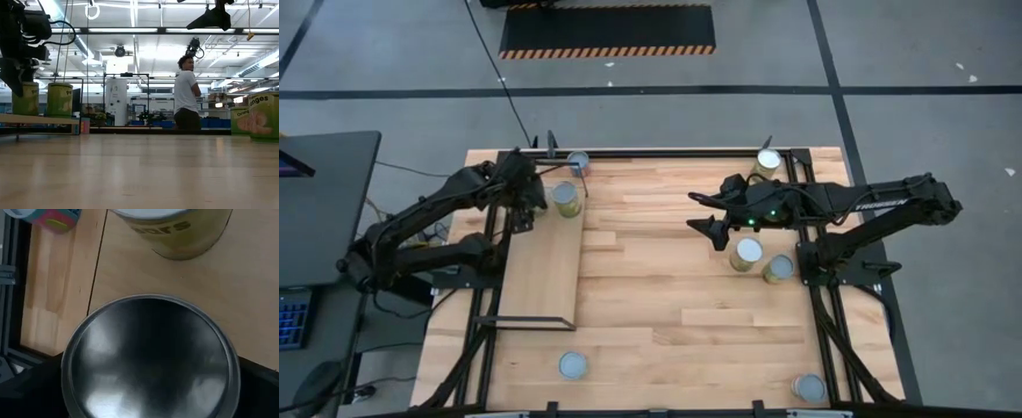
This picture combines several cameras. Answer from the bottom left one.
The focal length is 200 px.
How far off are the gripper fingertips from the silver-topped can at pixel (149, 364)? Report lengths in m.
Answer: 0.018 meters away.
